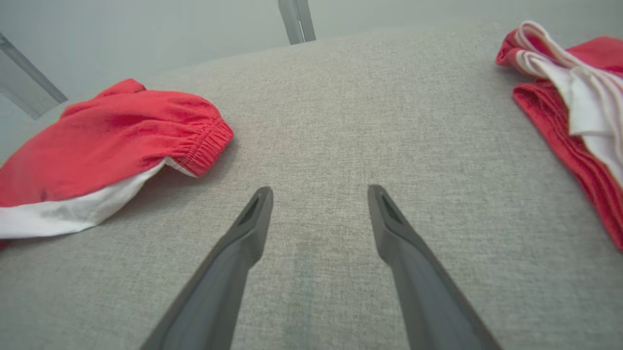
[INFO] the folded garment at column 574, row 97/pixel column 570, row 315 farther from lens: the folded garment at column 574, row 97
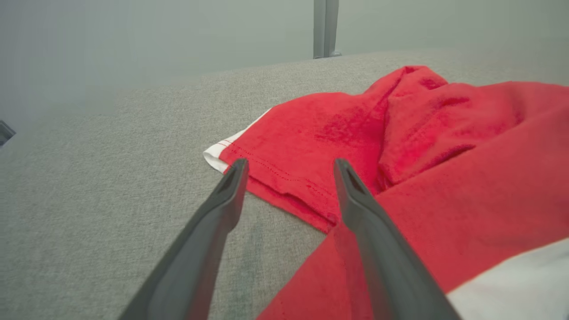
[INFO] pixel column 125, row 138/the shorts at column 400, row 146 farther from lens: pixel column 125, row 138
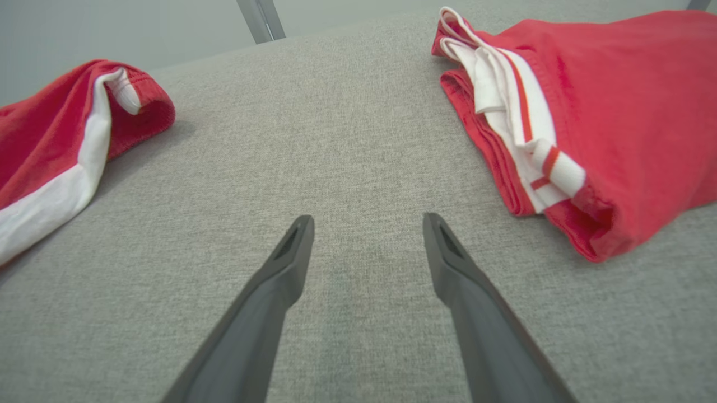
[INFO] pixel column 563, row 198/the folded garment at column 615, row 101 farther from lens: the folded garment at column 615, row 101
